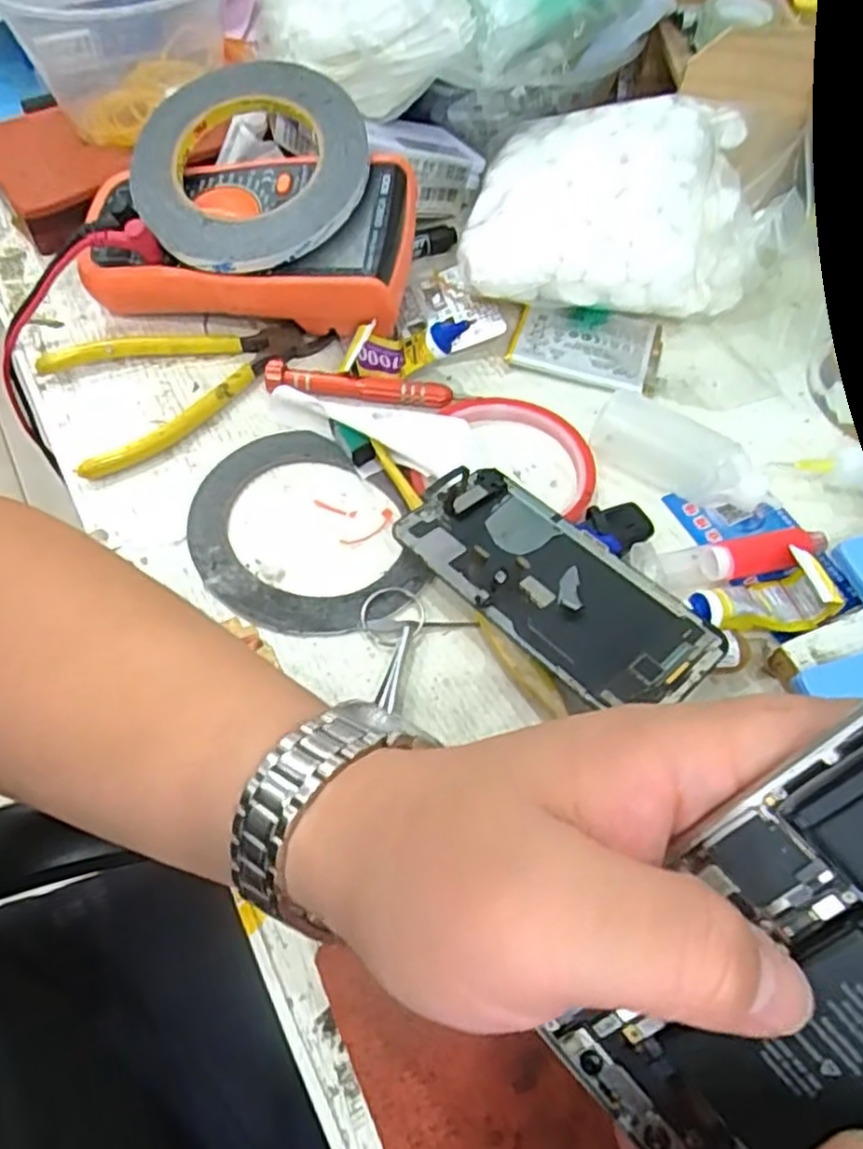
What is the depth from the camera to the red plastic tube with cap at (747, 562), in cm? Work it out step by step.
Edge pixels: (651, 578), (827, 541)
Actual span across the line of sight ≈ 8.3 cm
Apparent span = √((827 − 651)² + (578 − 541)²) = 180 px
Focal length ≈ 740 px
Depth = focal length × actual span / apparent span = 740 × 8.3 / 180 = 34.1 cm
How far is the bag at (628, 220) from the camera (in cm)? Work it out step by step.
Edge pixels: (461, 233), (763, 231)
Actual span across the line of sight ≈ 17.0 cm
Apparent span = √((763 − 461)² + (233 − 231)²) = 302 px
Depth = focal length × actual span / apparent span = 740 × 17.0 / 302 = 41.7 cm
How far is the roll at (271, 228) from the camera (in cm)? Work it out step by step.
Edge pixels: (129, 167), (369, 167)
Actual span across the line of sight ≈ 12.7 cm
Apparent span = 369 − 129 = 240 px
Depth = focal length × actual span / apparent span = 740 × 12.7 / 240 = 39.2 cm
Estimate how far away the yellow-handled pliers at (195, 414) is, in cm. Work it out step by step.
Edge pixels: (36, 368), (330, 338)
Actual span across the line of sight ≈ 15.8 cm
Apparent span = √((330 − 36)² + (368 − 338)²) = 296 px
Depth = focal length × actual span / apparent span = 740 × 15.8 / 296 = 39.5 cm
